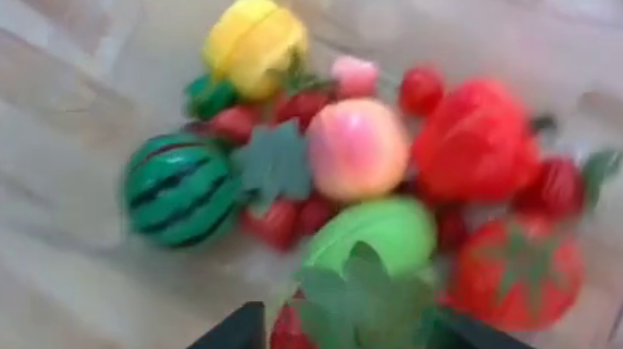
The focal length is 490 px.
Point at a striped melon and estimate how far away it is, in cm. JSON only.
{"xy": [183, 190], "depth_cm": 23.4}
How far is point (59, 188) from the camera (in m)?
0.317
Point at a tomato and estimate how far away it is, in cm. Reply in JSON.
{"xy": [516, 269], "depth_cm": 21.0}
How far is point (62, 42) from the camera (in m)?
0.334
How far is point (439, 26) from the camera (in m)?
0.285
